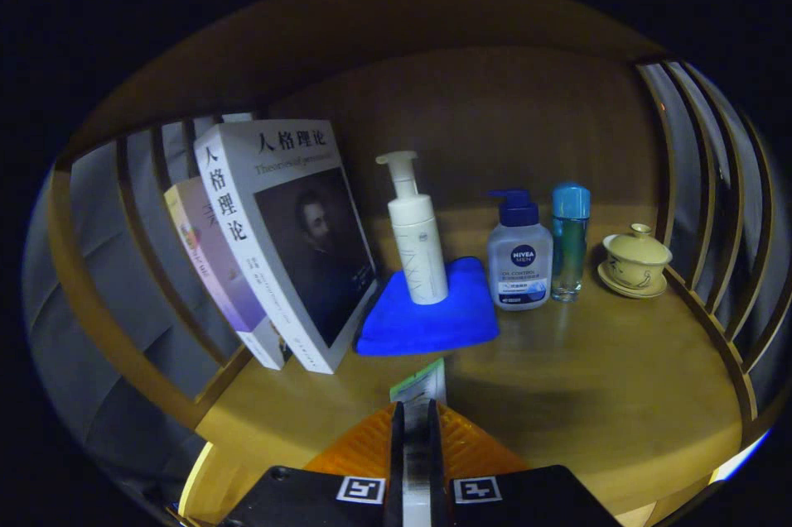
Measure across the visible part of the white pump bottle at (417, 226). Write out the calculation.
Physical span: about 4.3 cm
Edges: (392, 232), (436, 222)
Span in pixels = sqrt((436 - 392)^2 + (232 - 222)^2) = 45 px
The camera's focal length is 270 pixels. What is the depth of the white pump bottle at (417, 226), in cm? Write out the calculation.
Distance = focal length * physical span / span in pixels = 270 * 4.3 / 45 = 25.8 cm
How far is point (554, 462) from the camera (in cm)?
13.2
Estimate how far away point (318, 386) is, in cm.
23.5
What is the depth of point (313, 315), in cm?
22.5
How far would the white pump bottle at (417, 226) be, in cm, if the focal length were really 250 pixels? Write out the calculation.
Distance = focal length * physical span / span in pixels = 250 * 4.3 / 45 = 23.9 cm
